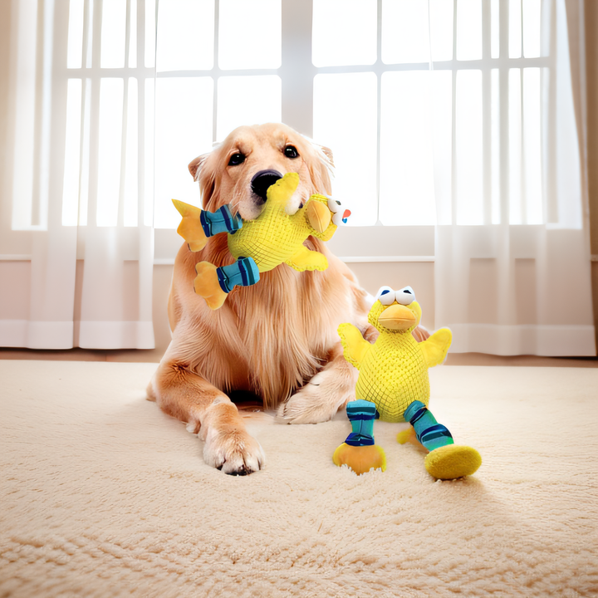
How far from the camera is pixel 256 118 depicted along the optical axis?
7.99 feet

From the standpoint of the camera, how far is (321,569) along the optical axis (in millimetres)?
430

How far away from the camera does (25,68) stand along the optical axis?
7.78 feet

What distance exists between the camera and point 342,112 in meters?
2.42

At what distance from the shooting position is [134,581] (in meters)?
0.41

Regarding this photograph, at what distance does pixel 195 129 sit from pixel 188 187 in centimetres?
32

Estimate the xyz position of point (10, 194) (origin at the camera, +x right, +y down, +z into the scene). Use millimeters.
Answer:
(-1566, -565, 2418)

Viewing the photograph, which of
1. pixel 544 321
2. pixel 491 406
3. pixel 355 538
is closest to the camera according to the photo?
pixel 355 538

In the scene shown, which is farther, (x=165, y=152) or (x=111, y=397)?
(x=165, y=152)

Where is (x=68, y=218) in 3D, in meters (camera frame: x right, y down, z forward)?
(-1.22, -0.42, 2.35)

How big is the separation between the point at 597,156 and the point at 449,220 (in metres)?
0.81

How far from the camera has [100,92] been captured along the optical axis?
234cm

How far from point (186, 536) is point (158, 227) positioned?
2.16m

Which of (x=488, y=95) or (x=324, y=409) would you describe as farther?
(x=488, y=95)

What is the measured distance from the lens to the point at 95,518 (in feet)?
1.71

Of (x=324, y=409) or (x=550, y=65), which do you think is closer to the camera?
(x=324, y=409)

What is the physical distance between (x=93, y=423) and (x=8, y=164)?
2.10 metres

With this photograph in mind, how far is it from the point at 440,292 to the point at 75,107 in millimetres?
2129

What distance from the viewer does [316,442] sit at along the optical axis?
31.5 inches

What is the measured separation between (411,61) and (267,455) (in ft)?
7.70

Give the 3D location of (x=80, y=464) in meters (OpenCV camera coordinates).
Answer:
(-0.34, 0.26, 0.69)

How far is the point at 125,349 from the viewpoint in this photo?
90.4 inches

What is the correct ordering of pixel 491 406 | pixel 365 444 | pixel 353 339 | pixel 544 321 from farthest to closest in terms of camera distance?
pixel 544 321 > pixel 491 406 > pixel 353 339 > pixel 365 444
